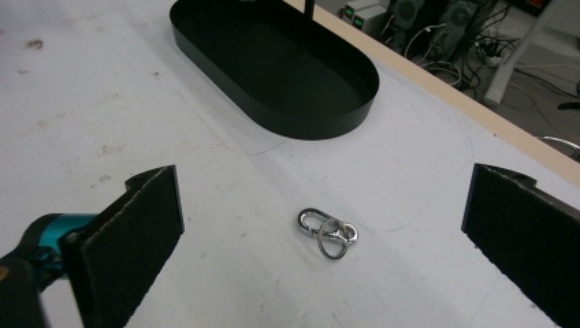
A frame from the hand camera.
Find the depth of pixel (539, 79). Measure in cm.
161.6 centimetres

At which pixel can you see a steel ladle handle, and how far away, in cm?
not in the image

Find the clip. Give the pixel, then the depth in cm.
(328, 230), 23.5 centimetres

